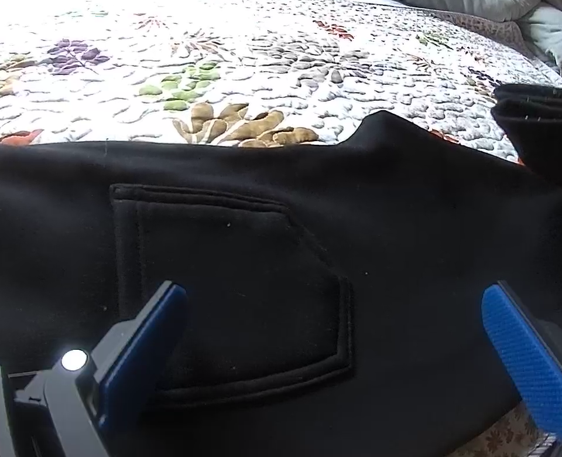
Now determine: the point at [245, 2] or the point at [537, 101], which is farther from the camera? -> the point at [245, 2]
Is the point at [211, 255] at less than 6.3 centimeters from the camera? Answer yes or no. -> no
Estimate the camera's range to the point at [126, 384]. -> roughly 7.6 centimeters
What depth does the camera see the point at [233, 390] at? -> roughly 11.9 centimeters
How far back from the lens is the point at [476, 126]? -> roughly 34.8 centimeters
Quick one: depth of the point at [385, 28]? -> roughly 56.4 centimeters
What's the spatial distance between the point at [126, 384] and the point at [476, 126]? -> roughly 40.4 centimeters
